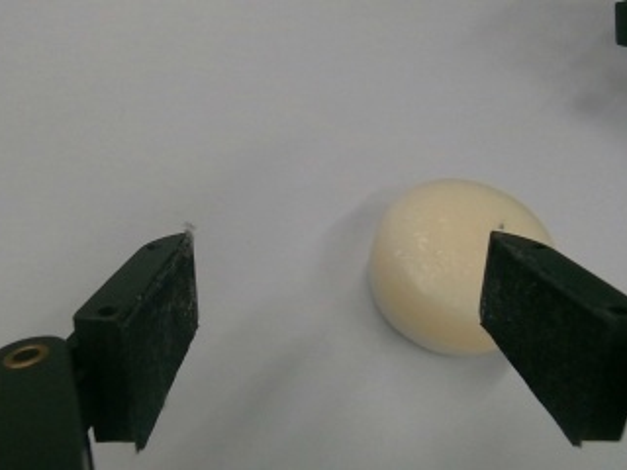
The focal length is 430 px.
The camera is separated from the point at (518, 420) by 152 millimetres.
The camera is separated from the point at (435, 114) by 244 millimetres.
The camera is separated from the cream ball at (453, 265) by 146 millimetres.
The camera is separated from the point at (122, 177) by 203 millimetres.
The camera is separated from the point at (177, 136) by 221 millimetres.
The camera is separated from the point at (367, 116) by 239 millimetres.
